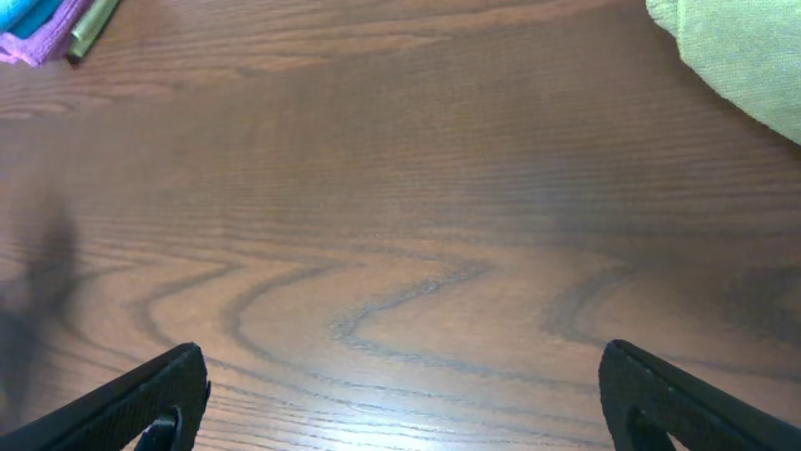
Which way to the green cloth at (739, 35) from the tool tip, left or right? right
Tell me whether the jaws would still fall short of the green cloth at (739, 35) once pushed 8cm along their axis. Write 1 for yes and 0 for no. 1
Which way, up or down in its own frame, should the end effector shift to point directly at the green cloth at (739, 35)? up
